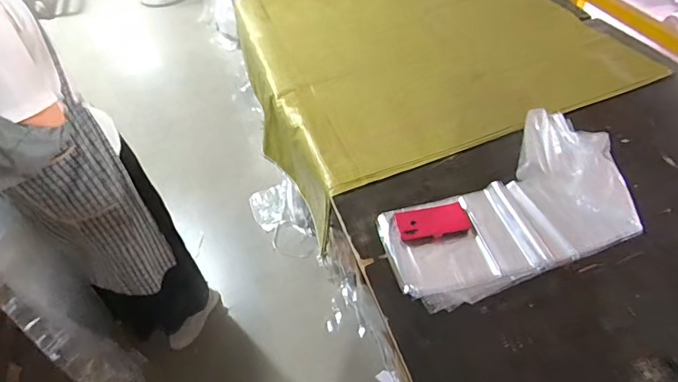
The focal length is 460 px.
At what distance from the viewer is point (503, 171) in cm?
117.1

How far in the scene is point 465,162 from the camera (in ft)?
3.915

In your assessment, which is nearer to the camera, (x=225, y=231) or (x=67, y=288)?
(x=67, y=288)

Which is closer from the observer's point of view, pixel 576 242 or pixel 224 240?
pixel 576 242

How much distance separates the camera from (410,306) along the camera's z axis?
36.83 inches

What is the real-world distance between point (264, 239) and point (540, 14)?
1.446 meters

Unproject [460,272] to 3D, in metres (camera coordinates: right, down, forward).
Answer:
(0.262, 0.176, 0.988)

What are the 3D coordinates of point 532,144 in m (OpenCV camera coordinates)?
(0.514, -0.124, 1.215)

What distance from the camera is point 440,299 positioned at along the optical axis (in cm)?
95.0

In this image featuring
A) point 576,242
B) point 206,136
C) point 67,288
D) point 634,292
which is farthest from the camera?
point 206,136

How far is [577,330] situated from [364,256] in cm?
44.9

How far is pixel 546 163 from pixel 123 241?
1152 mm

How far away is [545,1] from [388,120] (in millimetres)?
884

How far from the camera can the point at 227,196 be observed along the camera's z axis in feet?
7.357

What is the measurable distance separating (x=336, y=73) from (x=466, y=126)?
0.494m

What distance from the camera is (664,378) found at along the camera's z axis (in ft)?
2.667

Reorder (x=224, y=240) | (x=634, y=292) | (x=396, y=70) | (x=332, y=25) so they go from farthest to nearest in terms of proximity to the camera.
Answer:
(x=224, y=240) > (x=332, y=25) > (x=396, y=70) > (x=634, y=292)

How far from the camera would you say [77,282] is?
1367 millimetres

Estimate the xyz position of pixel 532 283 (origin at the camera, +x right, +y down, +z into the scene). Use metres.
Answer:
(0.405, 0.194, 0.960)

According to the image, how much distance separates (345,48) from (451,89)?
0.440 meters

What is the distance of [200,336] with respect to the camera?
1697mm

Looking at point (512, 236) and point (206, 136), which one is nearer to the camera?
point (512, 236)

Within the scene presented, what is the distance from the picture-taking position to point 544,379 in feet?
2.734
